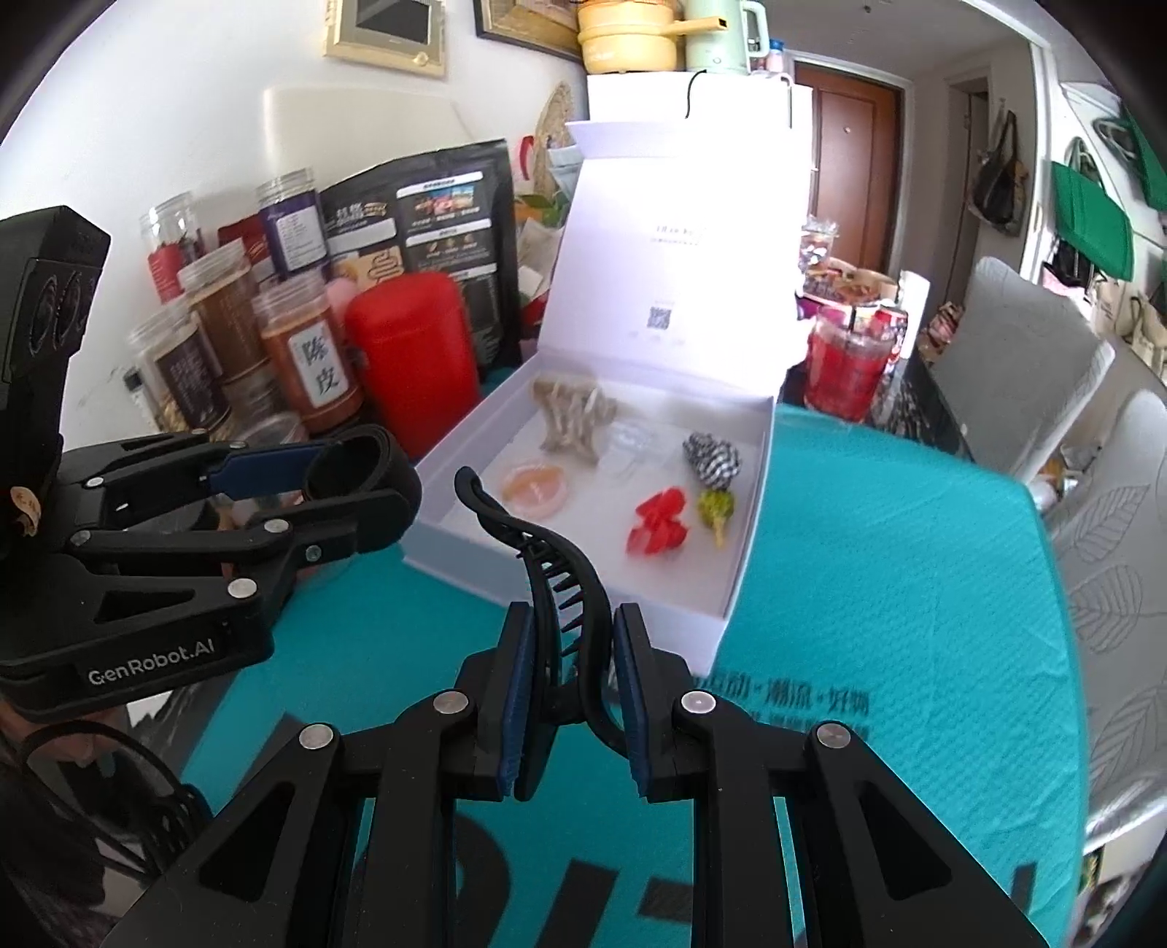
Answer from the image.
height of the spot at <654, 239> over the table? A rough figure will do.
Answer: ~15cm
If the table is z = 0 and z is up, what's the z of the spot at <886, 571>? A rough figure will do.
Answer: ~0cm
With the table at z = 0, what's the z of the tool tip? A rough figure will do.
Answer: ~12cm
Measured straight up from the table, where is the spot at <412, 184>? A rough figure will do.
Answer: ~23cm
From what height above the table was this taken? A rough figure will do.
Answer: ~24cm
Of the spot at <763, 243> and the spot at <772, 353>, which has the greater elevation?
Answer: the spot at <763, 243>
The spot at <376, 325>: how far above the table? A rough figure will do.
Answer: ~13cm
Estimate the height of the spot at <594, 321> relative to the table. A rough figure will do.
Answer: ~8cm
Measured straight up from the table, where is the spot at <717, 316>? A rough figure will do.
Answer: ~10cm
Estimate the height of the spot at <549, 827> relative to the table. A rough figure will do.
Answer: ~0cm
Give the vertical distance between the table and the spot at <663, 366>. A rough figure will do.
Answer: ~6cm
